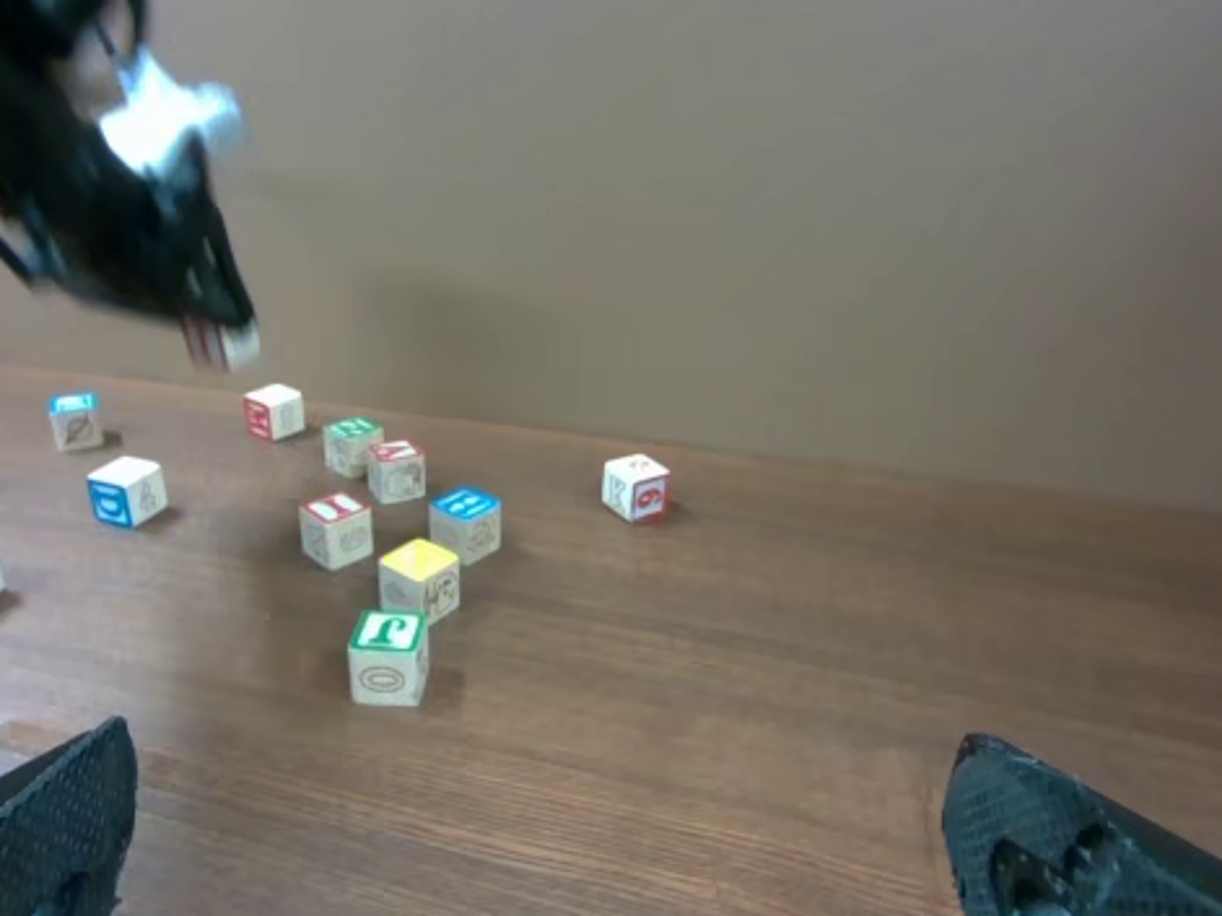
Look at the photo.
<question>Right or left: which way would the yellow-faced cube at <421, 566> need to move to be horizontally centred in the frame?</question>
<answer>right</answer>
<question>Check this for me: is the red-faced cube at <634, 476> narrower than 2 inches? Return a boolean.</question>
<answer>true</answer>
<question>Which way along the image's horizontal axis does the yellow-faced cube at <421, 566> need to go to meet the red-faced cube at <634, 476>? Reply with left or right.</question>
<answer>right</answer>
